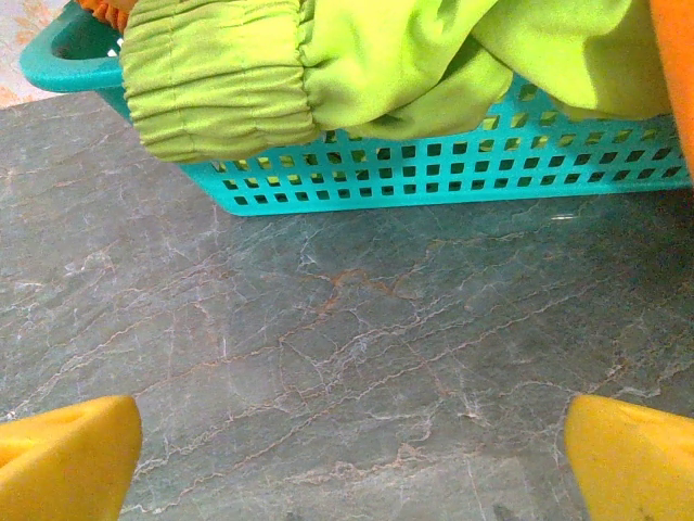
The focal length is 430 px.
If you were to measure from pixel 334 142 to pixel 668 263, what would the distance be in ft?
0.500

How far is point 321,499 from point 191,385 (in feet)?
0.236

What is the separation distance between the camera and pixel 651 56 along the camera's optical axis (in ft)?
0.310

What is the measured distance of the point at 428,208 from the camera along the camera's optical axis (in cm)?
22.1

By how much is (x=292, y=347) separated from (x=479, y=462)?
0.279ft

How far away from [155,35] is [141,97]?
0.050ft

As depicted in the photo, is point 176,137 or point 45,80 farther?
point 45,80

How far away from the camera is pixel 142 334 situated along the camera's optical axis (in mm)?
197

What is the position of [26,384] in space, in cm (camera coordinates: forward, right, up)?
(18.8, -14.6, -5.7)

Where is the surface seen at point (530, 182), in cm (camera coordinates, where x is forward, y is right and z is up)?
(19.4, 8.2, 3.4)

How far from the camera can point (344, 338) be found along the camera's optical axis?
181 mm

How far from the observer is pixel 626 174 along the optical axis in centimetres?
18.9

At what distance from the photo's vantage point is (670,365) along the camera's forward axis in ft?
0.509

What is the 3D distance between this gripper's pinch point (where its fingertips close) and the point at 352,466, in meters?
0.068

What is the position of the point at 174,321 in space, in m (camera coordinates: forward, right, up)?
(0.199, -0.083, -0.031)

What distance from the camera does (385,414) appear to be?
159 mm

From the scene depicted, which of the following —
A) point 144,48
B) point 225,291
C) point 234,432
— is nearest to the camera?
point 144,48

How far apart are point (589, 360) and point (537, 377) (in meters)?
0.021

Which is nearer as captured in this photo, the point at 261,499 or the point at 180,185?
the point at 261,499

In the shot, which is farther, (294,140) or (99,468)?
(294,140)

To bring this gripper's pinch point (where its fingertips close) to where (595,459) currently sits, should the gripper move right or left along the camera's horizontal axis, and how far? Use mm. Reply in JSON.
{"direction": "right", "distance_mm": 48}

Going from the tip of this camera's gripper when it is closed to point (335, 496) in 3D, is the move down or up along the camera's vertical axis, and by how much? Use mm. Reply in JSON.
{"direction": "down", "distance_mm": 47}

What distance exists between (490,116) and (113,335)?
0.626 feet

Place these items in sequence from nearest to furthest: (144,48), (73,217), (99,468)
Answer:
1. (99,468)
2. (144,48)
3. (73,217)

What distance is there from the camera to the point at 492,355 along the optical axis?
0.167 meters

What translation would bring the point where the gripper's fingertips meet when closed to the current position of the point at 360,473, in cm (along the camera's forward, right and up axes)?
(5.4, 0.3, -4.0)

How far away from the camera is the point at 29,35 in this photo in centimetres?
36.6
